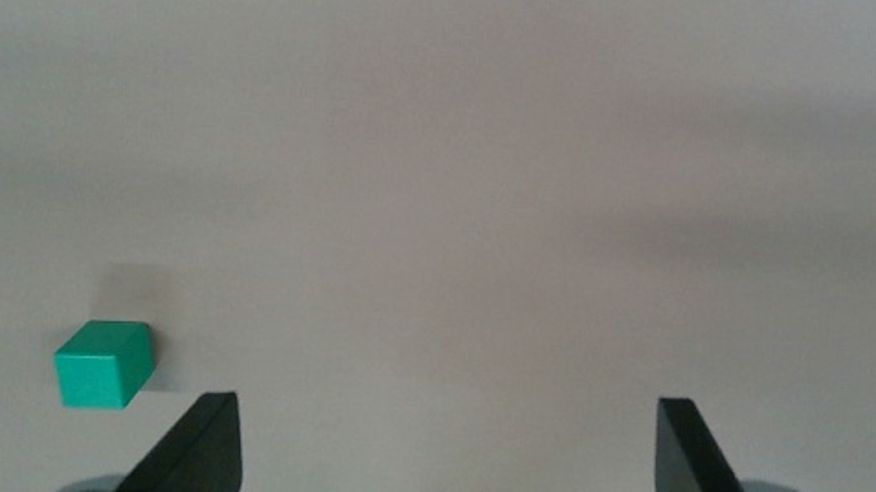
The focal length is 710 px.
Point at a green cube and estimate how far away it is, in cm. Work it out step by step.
Pixel: (103, 364)
Edges: (104, 322), (104, 406)
Size in the image = 406 - 322 = 84 px
Actual size: about 6.6 cm
Depth = focal length * actual size / size in the image = 710 * 6.6 / 84 = 55.8 cm
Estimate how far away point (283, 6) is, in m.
0.503
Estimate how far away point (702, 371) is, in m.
0.592
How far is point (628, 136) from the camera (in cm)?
53.1
